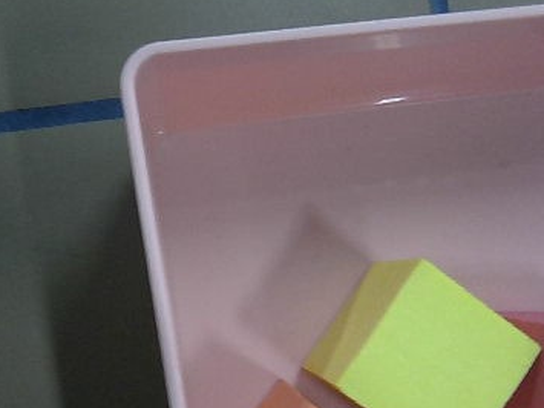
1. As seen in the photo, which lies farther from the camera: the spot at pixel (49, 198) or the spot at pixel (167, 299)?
the spot at pixel (49, 198)
